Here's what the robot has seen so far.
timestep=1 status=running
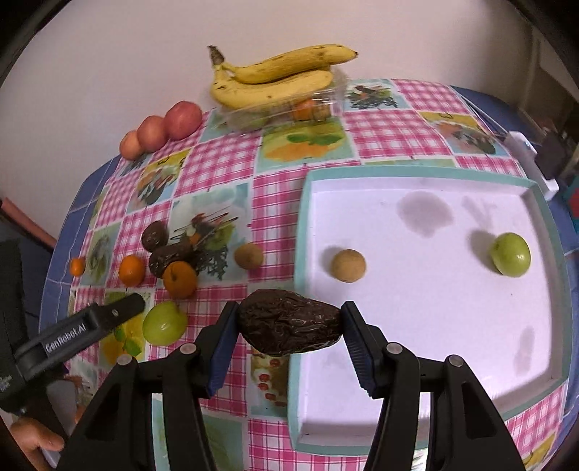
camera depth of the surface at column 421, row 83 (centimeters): 27.6
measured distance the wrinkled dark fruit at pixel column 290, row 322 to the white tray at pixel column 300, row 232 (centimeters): 8.7
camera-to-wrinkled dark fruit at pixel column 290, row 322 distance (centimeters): 10.2
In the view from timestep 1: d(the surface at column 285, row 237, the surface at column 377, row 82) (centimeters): 34.9
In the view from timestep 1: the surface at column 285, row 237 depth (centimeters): 21.1
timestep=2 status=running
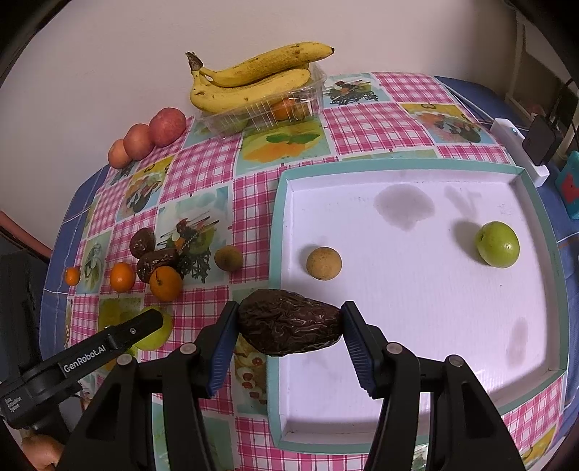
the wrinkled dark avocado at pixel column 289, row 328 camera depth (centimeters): 10.1
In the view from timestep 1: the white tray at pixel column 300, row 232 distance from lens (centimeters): 17.4
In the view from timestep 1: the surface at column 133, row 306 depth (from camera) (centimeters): 14.6
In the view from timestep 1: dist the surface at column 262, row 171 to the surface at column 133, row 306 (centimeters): 19.6
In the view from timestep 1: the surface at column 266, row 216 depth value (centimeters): 22.5
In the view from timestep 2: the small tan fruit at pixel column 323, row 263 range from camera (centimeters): 16.0
